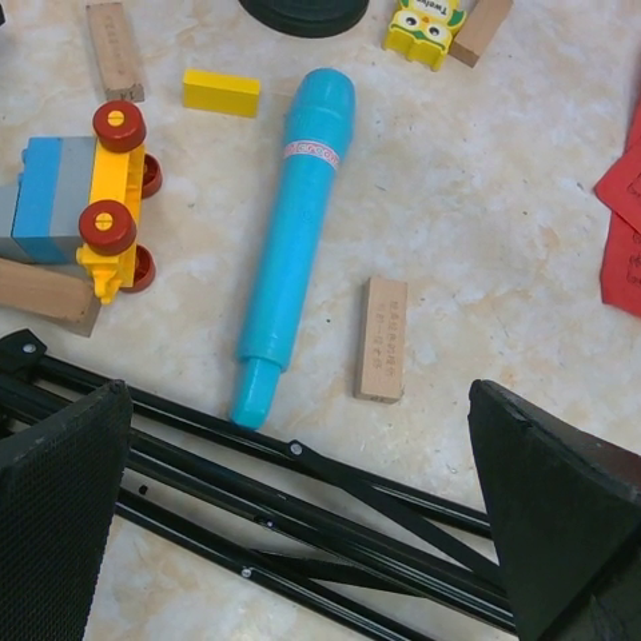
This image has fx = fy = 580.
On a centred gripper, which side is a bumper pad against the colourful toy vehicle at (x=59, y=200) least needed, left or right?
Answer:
right
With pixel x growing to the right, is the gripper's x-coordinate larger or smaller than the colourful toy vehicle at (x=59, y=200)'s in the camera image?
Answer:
larger
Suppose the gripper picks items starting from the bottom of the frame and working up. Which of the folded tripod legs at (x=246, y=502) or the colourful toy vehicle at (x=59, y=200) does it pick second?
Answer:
the colourful toy vehicle
